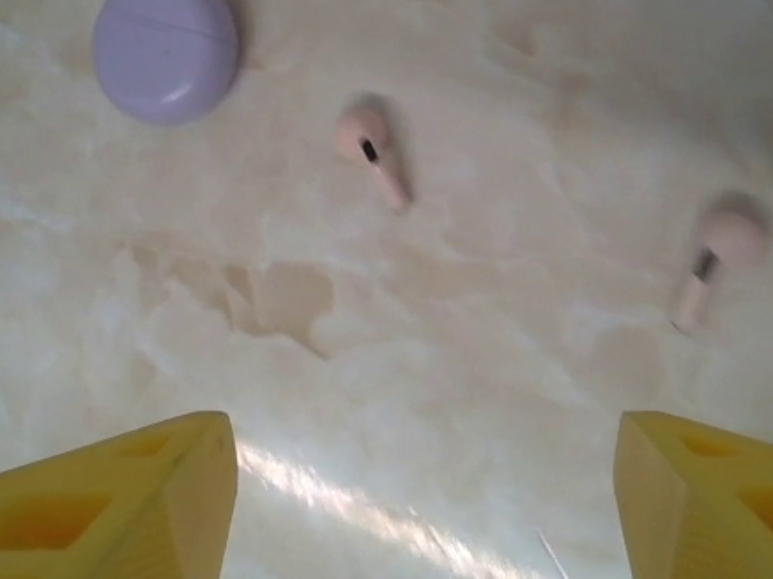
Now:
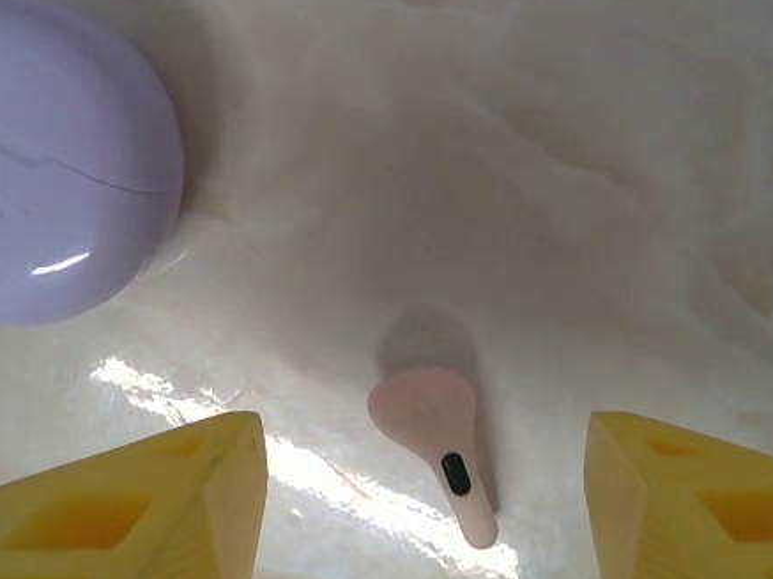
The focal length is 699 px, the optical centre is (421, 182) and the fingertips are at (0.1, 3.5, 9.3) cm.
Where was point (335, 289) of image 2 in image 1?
[315, 90]
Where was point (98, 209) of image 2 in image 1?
[197, 49]
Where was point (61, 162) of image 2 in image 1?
[180, 28]
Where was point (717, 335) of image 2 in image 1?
[507, 72]
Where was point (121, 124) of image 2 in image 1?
[204, 10]
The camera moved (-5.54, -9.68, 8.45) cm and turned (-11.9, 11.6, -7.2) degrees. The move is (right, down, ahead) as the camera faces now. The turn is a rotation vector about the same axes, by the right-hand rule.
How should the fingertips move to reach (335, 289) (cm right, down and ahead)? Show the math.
In image 1: (315, 90)
Lens distortion: small
With the camera's turn undone = (315, 90) rotated by (11.9, -11.6, 7.2) degrees = (177, -97)
Disparity in y = -97 - 289 = -386 px
Pixels from centre = -97 - 182 = -279 px
Depth = (focal length * move down - pixels from centre * move ahead) / disparity = (699 * (-9.68) - (-279) * 8.45) / (-386) = (-6766.32 - (-2357.55)) / (-386) = -4408.77 / (-386) = 11.4 cm
Right of the camera = (x - centre x) * depth / focal length = (335 - 421) * 11.4 / 699 = -1.4 cm
Down from the camera = (y - centre y) * depth / focal length = (289 - 182) * 11.4 / 699 = 1.7 cm
Offset = (right, down, depth) - fingertips = (-1.4, 1.7, 11.4) - (0.1, 3.5, 9.3) = (-1.5, -1.8, 2.1) cm
Is that point where the fingertips would close? no
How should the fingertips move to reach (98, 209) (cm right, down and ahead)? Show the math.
In image 1: (197, 49)
Lens distortion: small
With the camera's turn undone = (197, 49) rotated by (11.9, -11.6, 7.2) degrees = (36, -174)
Disparity in y = -174 - 209 = -383 px
Pixels from centre = -174 - 182 = -356 px
Depth = (focal length * move down - pixels from centre * move ahead) / disparity = (699 * (-9.68) - (-356) * 8.45) / (-383) = (-6766.32 - (-3008.2)) / (-383) = -3758.12 / (-383) = 9.8 cm
Right of the camera = (x - centre x) * depth / focal length = (98 - 421) * 9.8 / 699 = -4.5 cm
Down from the camera = (y - centre y) * depth / focal length = (209 - 182) * 9.8 / 699 = 0.4 cm
Offset = (right, down, depth) - fingertips = (-4.5, 0.4, 9.8) - (0.1, 3.5, 9.3) = (-4.6, -3.1, 0.5) cm
Is that point where the fingertips would close? no
